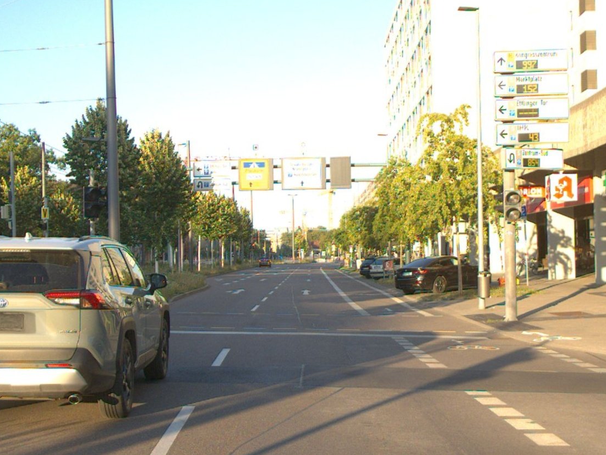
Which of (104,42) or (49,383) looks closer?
(49,383)

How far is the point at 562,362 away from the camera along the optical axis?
13.2 meters

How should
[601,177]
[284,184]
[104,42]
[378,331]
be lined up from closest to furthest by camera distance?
[378,331] < [104,42] < [601,177] < [284,184]

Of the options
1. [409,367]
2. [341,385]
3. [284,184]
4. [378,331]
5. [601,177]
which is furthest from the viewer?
[284,184]

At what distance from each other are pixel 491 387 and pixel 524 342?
6.52 metres

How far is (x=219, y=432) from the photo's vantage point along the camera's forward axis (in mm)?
7567

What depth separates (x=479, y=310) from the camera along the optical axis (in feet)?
83.3

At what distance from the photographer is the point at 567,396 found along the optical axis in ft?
31.5

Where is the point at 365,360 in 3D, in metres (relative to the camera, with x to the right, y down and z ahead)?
(0.92, 1.87, 13.10)

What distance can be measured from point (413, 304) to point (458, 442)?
23.2m

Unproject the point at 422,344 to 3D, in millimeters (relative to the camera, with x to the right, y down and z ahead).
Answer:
(2162, 1998, 16065)

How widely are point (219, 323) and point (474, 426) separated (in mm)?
13350

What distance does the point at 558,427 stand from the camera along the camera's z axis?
784 cm

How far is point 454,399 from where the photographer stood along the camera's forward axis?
934 cm

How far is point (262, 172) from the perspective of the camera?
55.9 m

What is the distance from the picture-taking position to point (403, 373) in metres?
11.5

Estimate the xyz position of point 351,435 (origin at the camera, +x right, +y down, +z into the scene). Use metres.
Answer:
(0.41, 1.65, 7.39)

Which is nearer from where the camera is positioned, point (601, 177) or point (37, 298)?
point (37, 298)

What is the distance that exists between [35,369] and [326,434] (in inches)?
96.5

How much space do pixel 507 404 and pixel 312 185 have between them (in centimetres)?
4702

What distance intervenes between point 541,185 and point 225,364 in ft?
111

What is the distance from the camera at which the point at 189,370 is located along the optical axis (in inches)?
463

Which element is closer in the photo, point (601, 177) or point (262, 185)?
point (601, 177)
